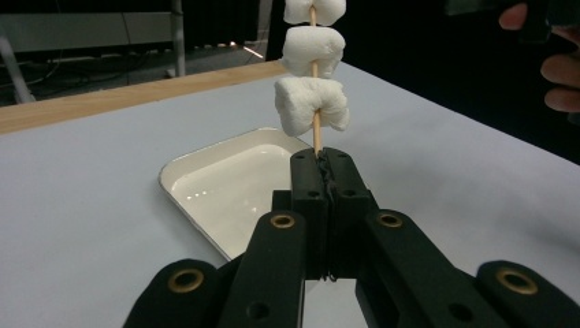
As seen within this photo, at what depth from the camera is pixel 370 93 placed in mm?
515

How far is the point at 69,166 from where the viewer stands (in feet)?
0.860

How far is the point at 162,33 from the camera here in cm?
159.7

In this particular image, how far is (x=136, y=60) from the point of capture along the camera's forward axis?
6.325 feet

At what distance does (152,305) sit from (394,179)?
0.311m

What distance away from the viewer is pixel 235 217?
0.245 meters

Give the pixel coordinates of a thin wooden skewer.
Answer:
(315, 137)

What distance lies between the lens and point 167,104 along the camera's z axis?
0.372 meters

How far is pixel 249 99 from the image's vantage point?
0.421 m

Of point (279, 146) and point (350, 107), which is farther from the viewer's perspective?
point (350, 107)

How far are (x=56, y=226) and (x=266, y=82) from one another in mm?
343

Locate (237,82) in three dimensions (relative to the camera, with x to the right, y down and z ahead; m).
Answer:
(-0.088, -0.137, 0.496)

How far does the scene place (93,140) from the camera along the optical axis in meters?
0.296

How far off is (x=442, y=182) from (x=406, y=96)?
0.246 metres

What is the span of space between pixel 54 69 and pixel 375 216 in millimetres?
2124

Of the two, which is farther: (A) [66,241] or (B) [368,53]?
(B) [368,53]

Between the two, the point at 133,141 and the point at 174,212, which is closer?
the point at 174,212

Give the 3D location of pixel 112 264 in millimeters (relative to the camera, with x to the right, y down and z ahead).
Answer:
(-119, 67, 198)
